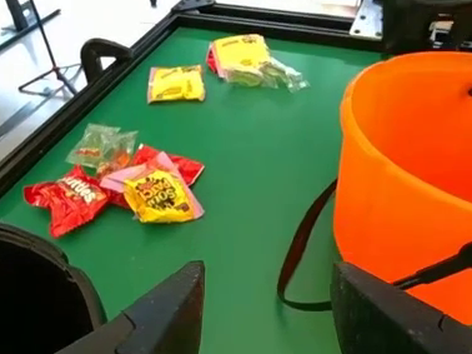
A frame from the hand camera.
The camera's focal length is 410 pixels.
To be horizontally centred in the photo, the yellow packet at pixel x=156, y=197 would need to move right.
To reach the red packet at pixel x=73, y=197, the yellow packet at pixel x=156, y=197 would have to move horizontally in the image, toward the left.
